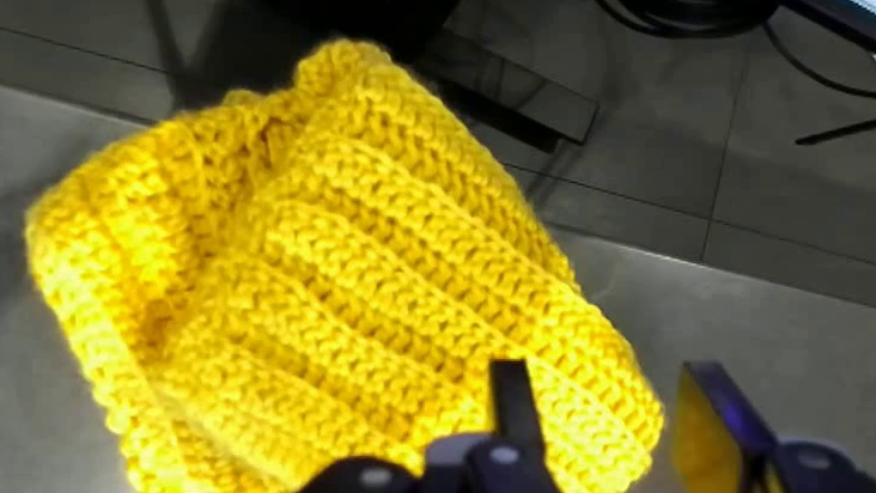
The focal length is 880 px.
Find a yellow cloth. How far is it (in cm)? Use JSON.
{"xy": [296, 260], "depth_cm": 26.3}
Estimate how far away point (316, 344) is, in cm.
26.9
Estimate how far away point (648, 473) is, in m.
0.344
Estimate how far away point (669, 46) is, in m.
1.231
